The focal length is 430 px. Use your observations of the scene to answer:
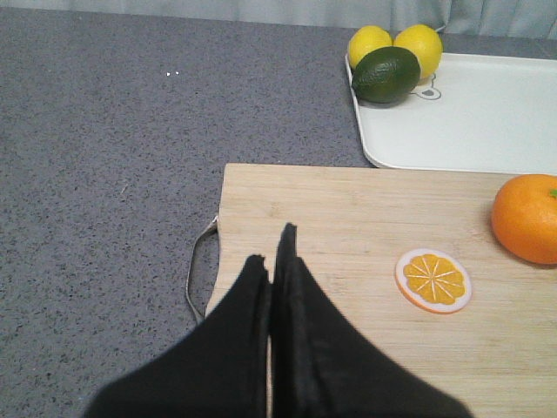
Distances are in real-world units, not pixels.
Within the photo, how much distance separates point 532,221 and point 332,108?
0.889ft

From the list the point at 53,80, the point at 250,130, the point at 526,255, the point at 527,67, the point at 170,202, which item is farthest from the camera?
the point at 527,67

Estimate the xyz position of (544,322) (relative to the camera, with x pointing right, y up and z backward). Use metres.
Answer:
(0.196, -0.098, -0.318)

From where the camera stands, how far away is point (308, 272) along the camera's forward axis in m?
0.110

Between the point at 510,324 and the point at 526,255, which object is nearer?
the point at 510,324

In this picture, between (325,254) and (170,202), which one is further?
(170,202)

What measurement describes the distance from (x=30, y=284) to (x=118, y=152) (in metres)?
0.164

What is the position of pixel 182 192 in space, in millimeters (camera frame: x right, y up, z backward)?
(-93, -2, -410)

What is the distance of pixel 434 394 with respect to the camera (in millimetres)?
61

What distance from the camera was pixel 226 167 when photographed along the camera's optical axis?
41.7 cm

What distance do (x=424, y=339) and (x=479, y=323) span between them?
4.6 centimetres

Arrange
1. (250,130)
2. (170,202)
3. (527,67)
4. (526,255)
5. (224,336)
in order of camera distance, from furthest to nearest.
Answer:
(527,67) → (250,130) → (170,202) → (526,255) → (224,336)

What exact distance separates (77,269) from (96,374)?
0.296 feet

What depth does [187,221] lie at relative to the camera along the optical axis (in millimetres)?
383

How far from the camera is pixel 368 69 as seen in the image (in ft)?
1.677

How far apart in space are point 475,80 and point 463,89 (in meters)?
0.037

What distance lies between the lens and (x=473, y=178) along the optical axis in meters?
0.432

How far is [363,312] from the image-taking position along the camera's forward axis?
31.3 cm

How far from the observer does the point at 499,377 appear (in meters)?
0.285

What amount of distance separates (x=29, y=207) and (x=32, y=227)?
0.085ft

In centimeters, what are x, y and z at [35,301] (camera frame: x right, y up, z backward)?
(-18.0, -8.2, -31.7)

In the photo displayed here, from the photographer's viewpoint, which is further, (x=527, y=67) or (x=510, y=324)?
(x=527, y=67)

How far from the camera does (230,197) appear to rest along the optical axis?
0.387 meters
